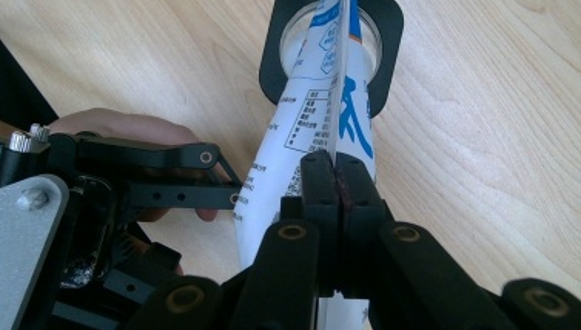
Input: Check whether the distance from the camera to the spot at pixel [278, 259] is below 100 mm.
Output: yes
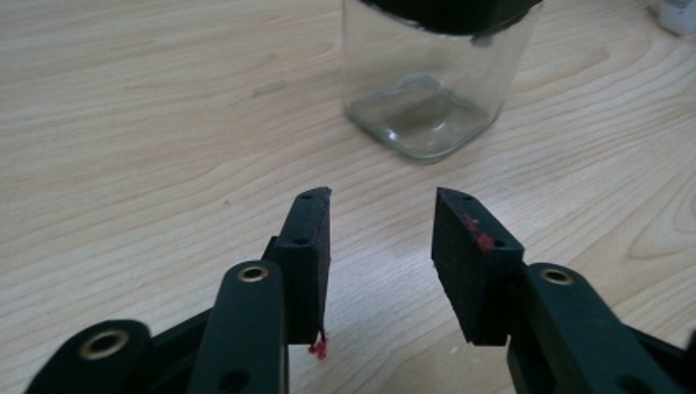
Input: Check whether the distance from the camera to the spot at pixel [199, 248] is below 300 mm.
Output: yes
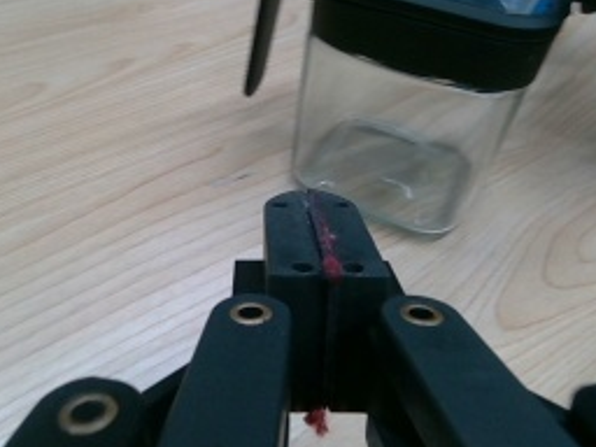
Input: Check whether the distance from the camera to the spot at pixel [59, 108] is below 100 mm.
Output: no
